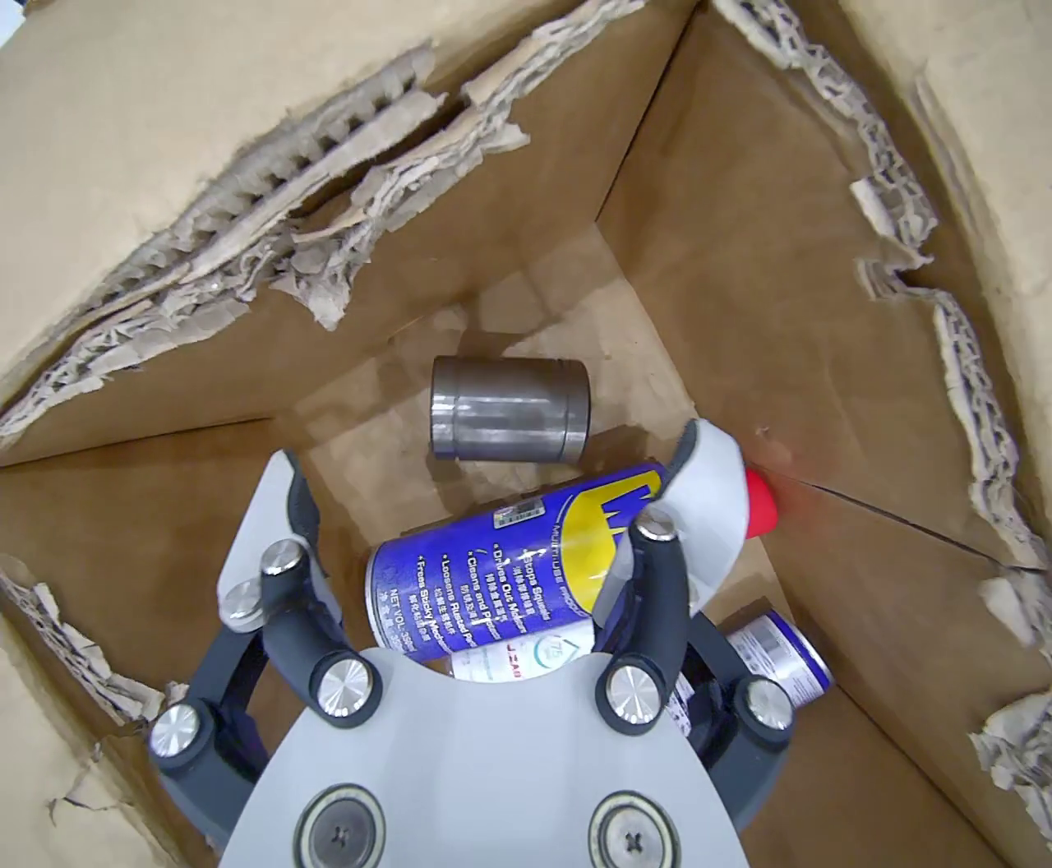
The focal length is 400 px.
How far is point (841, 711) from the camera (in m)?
0.190
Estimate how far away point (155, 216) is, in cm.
7.2
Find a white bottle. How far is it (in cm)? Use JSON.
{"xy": [514, 656], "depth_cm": 20.3}
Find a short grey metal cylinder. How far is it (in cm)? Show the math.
Location: (509, 409)
Edge pixels: (430, 407), (590, 411)
Size in the image = √((590 - 430)² + (411 - 407)²) = 160 px
True size ≈ 7.2 cm
Depth = focal length · true size / size in the image = 400 · 7.2 / 160 = 18.0 cm
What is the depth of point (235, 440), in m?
0.207
